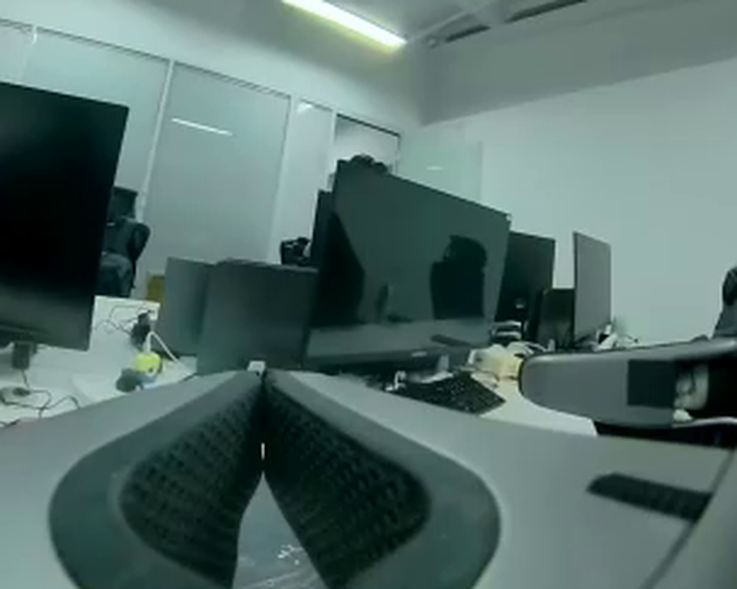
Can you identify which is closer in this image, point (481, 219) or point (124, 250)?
point (481, 219)

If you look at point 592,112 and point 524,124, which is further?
point 524,124

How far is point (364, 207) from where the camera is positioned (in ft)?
2.256

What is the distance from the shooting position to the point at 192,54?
105.20 inches

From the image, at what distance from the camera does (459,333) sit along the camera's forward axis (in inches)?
39.29

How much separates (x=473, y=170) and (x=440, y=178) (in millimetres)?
444

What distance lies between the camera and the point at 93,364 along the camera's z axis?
0.614m

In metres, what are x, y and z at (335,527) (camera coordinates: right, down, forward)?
(-0.005, 0.060, 0.093)

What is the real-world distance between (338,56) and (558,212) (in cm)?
289.8

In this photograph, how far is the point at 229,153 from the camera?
123.20 inches

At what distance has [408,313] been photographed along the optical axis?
32.99 inches

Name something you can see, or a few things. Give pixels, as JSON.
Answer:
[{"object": "notebook", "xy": [299, 573]}]

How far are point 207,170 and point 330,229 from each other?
2943 millimetres

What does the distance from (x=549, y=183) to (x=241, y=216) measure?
3004mm

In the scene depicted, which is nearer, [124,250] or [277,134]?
[124,250]

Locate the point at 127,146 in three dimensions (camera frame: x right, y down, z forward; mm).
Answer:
(-2052, -1212, 2516)

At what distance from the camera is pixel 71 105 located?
34.7cm

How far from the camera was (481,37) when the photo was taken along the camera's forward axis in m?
3.983
